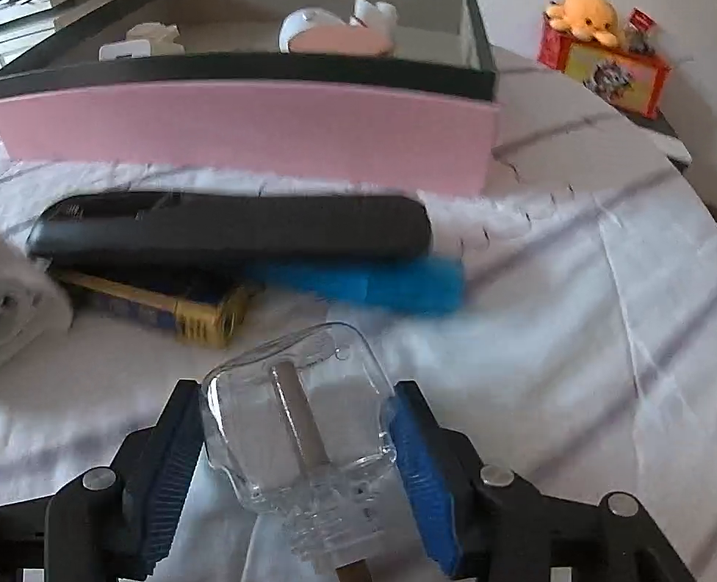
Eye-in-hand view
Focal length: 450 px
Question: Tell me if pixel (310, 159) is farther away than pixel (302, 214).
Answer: yes

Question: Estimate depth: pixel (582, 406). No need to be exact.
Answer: around 12 cm

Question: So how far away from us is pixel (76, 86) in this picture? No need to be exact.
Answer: around 17 cm

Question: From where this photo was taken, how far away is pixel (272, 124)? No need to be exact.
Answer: around 18 cm

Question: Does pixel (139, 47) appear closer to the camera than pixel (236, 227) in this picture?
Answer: no

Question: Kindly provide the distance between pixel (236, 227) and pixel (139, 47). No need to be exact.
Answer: around 18 cm

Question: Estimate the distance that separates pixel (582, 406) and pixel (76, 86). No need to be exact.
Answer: around 25 cm

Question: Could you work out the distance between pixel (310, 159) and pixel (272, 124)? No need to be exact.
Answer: around 2 cm

